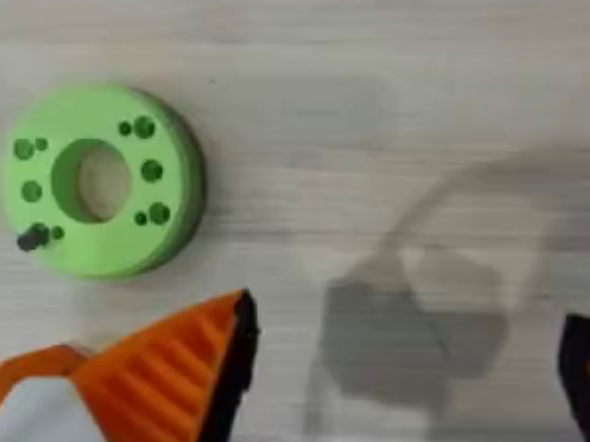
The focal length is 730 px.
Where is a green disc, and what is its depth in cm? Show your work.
Location: (99, 115)
Opposite edges: (2, 181), (202, 181)
Size in the image = 202 - 2 = 200 px
Physical size ~ 9.0 cm
Distance = focal length * physical size / size in the image = 730 * 9.0 / 200 = 32.9 cm
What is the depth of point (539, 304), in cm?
32.6
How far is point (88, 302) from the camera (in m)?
0.347
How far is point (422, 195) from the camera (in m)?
0.327
